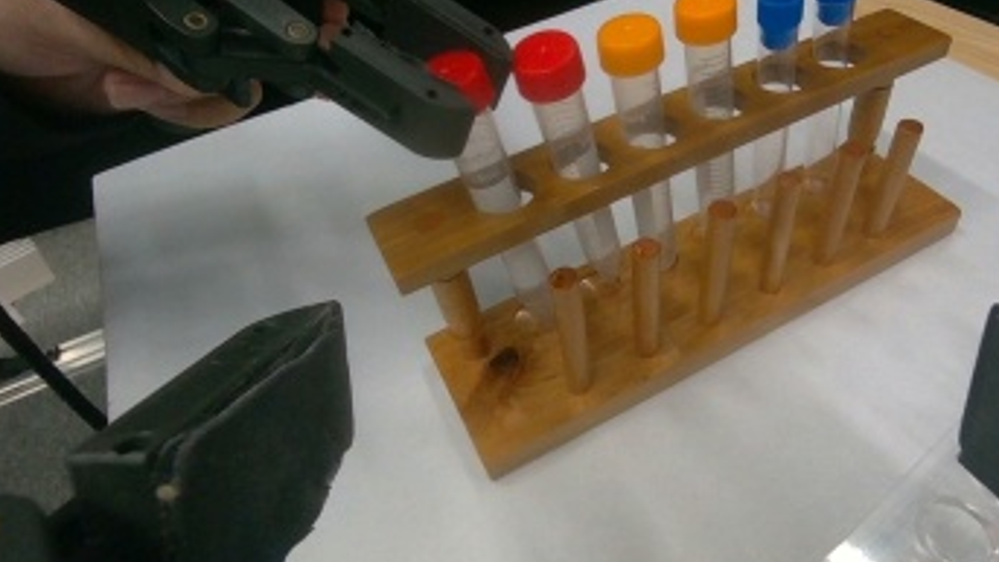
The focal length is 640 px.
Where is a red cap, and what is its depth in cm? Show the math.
Location: (551, 74)
Opposite edges: (550, 30), (550, 100)
Size in pixels = 100 − 30 = 70 px
Real size ≈ 2.1 cm
Depth = focal length × real size ÷ size in pixels = 640 × 2.1 ÷ 70 = 19.2 cm
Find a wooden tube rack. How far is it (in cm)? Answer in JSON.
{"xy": [534, 400], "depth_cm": 24.0}
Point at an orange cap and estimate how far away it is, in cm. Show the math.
Location: (706, 7)
Opposite edges: (677, 16), (735, 16)
Size in pixels = 735 − 677 = 58 px
Real size ≈ 1.9 cm
Depth = focal length × real size ÷ size in pixels = 640 × 1.9 ÷ 58 = 21.0 cm
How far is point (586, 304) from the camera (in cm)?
27.0
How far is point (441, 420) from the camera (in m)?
0.26
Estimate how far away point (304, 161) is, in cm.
39.3
